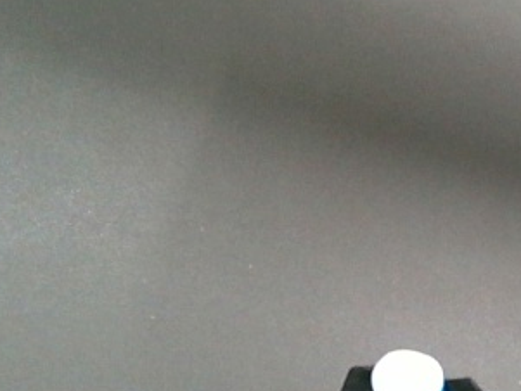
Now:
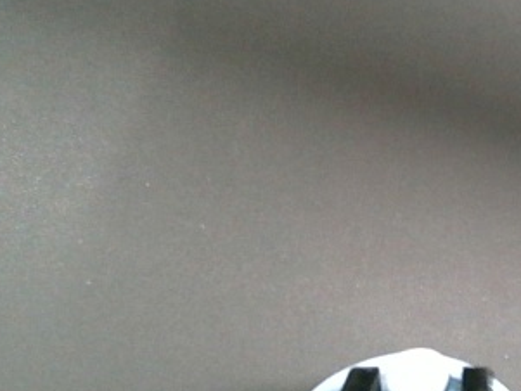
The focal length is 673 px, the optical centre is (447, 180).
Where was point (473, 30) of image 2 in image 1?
[489, 83]
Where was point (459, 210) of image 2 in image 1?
[477, 249]
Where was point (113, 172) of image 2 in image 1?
[172, 218]
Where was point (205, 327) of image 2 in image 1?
[253, 356]
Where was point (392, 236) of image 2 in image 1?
[417, 273]
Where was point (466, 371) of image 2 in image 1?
moved
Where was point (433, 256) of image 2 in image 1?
[454, 291]
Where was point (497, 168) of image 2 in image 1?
[512, 210]
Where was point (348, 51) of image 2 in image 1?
[377, 105]
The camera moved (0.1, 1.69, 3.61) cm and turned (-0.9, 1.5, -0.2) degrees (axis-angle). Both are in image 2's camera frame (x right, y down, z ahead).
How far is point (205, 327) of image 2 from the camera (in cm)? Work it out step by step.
In image 1: (253, 356)
Lens distortion: small
Without the rotation = (253, 356) rotated by (0.9, -1.5, 0.2) degrees = (234, 345)
Parallax in x = 234 - 205 = 29 px
Pixels from centre = 234 - 447 = -213 px
Depth = (focal length * move right - pixels from centre * move ahead) / parallax = (673 * 0.1 - (-213) * 3.61) / 29 = (67.3 - (-768.93)) / 29 = 836.23 / 29 = 28.8 cm
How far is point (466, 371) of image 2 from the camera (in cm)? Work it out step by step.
In image 1: it moved, so can't triangulate
Depth: about 16.0 cm
